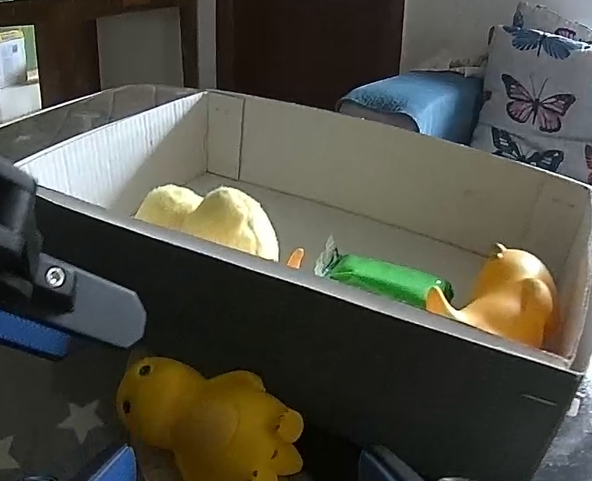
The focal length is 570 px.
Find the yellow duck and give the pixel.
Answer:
[209,422]

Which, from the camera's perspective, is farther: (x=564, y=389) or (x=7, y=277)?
(x=564, y=389)

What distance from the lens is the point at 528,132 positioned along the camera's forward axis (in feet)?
4.854

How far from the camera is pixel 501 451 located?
18.4 cm

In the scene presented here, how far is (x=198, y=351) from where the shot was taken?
0.237 m

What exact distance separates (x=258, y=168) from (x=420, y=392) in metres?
0.261

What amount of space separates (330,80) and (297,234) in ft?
7.153

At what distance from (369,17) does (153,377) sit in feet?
7.511

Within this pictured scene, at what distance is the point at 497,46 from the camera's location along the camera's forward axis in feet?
5.076

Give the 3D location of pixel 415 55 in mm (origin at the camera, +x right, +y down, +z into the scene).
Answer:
(449, -694, 2022)

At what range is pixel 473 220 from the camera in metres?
0.355

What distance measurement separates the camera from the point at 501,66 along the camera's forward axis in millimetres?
1541

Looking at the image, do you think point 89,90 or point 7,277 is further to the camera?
point 89,90

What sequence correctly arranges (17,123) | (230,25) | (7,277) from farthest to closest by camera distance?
(230,25) → (17,123) → (7,277)

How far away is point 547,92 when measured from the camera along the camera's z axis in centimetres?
145.9

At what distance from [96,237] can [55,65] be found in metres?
3.186

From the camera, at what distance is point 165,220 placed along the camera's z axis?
0.267 meters

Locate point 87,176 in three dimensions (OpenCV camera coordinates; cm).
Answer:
(-12.4, -4.1, 32.7)
